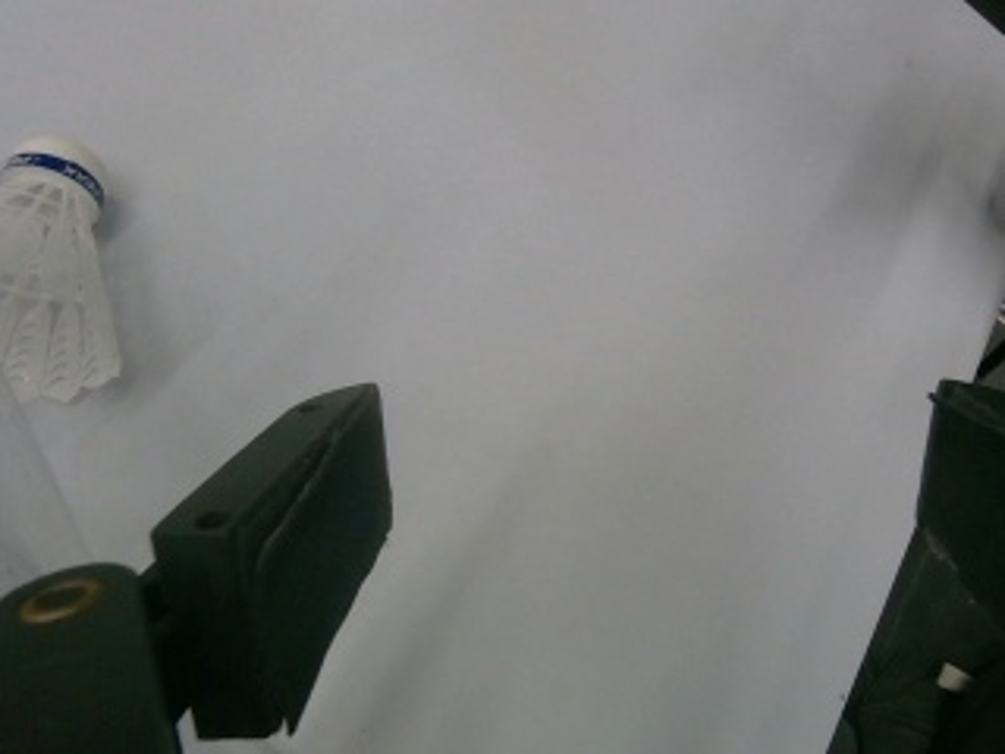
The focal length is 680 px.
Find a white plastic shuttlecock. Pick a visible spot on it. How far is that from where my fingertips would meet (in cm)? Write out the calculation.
Where the fingertips would meet: pixel (646, 422), depth ~ 11.4 cm
White plastic shuttlecock: pixel (20, 243), depth ~ 20.9 cm
Ahead = object depth - fingertip depth = 20.9 - 11.4 = 9.5 cm
Right of the fingertips ~ -18.5 cm
Down from the fingertips ~ -4.9 cm
Total distance = sqrt(ahead**2 + right**2 + down**2) = sqrt(9.5**2 + (-18.5)**2 + (-4.9)**2) = 21.4 cm
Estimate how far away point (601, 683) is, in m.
0.235
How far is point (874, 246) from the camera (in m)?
0.335
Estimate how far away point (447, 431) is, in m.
0.245
